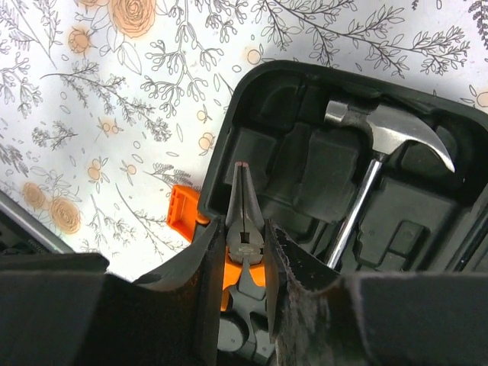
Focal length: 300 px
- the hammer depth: 156 millimetres
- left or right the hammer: right
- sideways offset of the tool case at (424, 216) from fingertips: right: 98 millimetres
